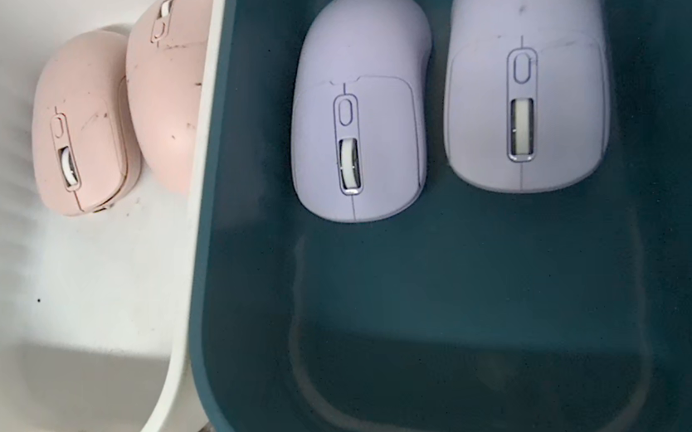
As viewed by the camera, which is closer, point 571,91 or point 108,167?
point 571,91

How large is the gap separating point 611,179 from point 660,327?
5.3 centimetres

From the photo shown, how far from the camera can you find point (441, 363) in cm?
22.5

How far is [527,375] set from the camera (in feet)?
0.708

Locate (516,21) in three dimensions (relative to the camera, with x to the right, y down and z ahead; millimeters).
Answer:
(61, -67, 215)

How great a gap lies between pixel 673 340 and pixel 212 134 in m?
0.171

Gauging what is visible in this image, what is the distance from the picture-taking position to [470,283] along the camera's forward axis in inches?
9.06

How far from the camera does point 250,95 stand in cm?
23.0

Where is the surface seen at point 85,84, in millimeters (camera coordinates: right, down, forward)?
(-139, -65, 280)

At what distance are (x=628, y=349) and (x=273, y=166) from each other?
149mm

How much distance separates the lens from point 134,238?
0.287m

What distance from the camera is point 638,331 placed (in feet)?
0.685

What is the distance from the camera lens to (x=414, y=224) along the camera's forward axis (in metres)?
0.242

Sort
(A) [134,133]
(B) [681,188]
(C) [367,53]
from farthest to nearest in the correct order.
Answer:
(A) [134,133], (C) [367,53], (B) [681,188]

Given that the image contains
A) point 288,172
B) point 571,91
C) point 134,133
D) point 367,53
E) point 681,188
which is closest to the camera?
point 681,188

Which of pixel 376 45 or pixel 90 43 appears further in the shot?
pixel 90 43

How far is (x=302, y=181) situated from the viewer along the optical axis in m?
0.240

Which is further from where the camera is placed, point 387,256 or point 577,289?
point 387,256

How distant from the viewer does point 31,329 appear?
292mm

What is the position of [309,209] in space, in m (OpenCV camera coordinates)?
(-0.018, -0.003, 0.245)

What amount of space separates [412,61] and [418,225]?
2.49 inches

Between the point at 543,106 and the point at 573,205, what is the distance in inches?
1.55

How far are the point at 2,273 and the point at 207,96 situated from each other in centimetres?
16.8
